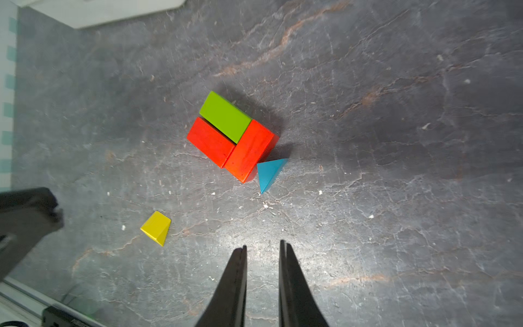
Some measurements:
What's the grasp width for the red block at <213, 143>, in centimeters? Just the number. 3.0
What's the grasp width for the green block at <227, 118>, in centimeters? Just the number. 3.0
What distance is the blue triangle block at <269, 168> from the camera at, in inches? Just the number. 7.7
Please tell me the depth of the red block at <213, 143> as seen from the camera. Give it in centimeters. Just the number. 21.0
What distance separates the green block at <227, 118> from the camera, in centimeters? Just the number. 20.5
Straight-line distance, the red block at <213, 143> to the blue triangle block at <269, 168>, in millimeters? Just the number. 70
